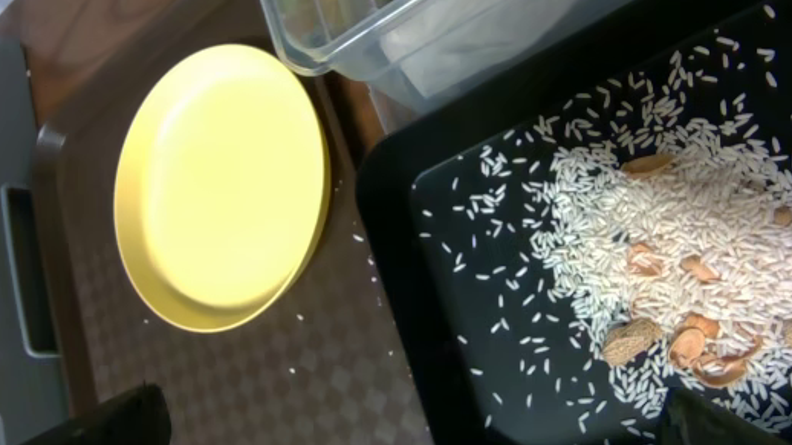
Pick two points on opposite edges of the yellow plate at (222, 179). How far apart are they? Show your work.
Actual span ≈ 18.2 cm
Edge pixels: (220, 46), (220, 329)
Span in pixels = 329 − 46 = 283 px
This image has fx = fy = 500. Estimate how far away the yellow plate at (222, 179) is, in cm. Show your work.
Distance from the camera = focal length × actual span ÷ span in pixels = 500 × 18.2 ÷ 283 = 32.2 cm
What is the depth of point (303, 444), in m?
0.297
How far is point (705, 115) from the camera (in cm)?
21.0
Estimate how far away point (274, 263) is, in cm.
30.8
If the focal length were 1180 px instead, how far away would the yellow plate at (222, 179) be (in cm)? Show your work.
Distance from the camera = focal length × actual span ÷ span in pixels = 1180 × 18.2 ÷ 283 = 75.9 cm
